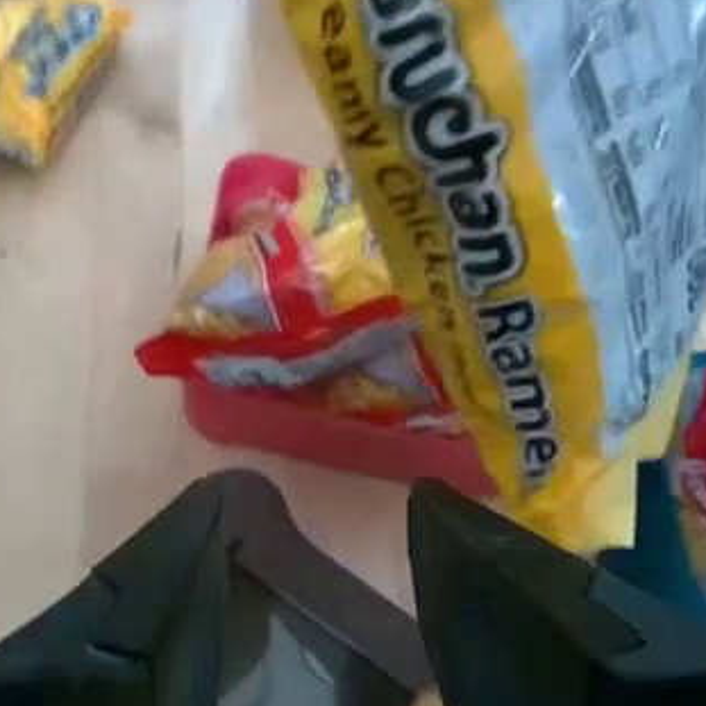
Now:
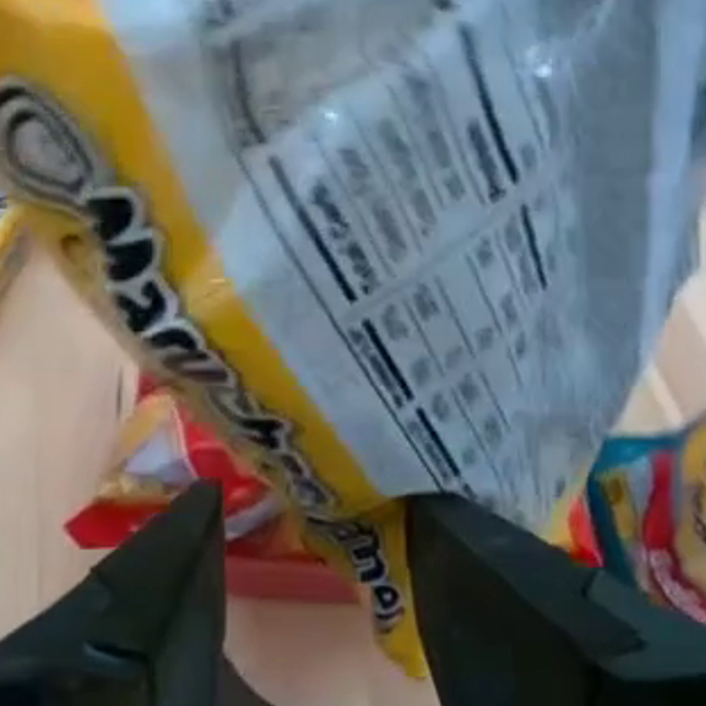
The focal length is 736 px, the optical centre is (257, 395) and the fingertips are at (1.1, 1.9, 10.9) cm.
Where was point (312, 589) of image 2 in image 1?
[366, 454]
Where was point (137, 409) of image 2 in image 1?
[209, 253]
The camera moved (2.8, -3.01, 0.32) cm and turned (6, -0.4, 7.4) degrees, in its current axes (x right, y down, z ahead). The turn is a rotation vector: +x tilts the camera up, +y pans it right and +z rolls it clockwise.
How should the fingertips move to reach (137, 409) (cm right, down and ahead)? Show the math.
Same point in image 1: (209, 253)
Lens distortion: small
Without the rotation = (209, 253) rotated by (-6, 0.4, -7.4) degrees = (202, 338)
Disparity in y = 338 − 409 = -71 px
Pixels from centre = 338 − 395 = -57 px
Depth = (focal length × move down − pixels from centre × move ahead) / disparity = (736 × (-3.01) − (-57) × 0.32) / (-71) = (-2215.36 − (-18.24)) / (-71) = -2197.12 / (-71) = 30.9 cm
Right of the camera = (x − centre x) × depth / focal length = (137 − 257) × 30.9 / 736 = -5.0 cm
Down from the camera = (y − centre y) × depth / focal length = (409 − 395) × 30.9 / 736 = 0.6 cm
Offset = (right, down, depth) − fingertips = (-5.0, 0.6, 30.9) − (1.1, 1.9, 10.9) = (-6.1, -1.3, 20.0) cm
Would closing now pinch that exact spot? no
